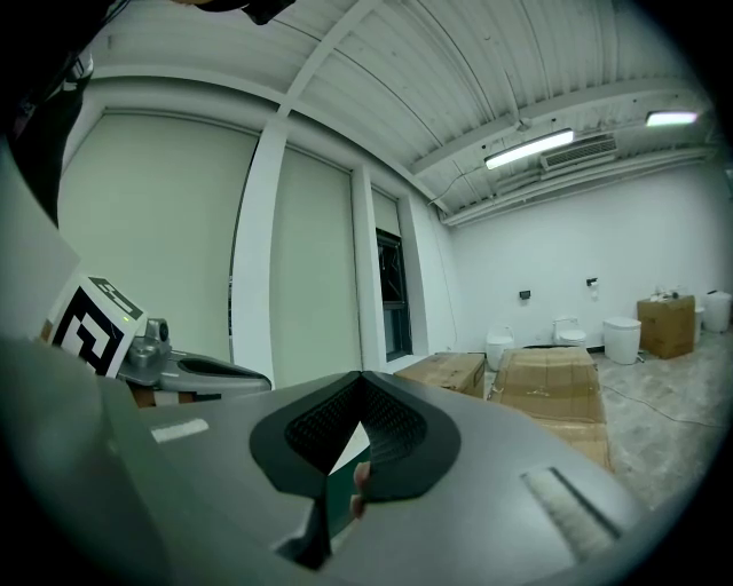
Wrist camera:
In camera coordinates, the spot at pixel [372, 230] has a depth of 1.5 meters.
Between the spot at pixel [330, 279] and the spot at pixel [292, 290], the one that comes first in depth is the spot at pixel [292, 290].
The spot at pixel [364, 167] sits 1.5 meters from the camera.
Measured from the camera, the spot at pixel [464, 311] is 2.6 meters away.
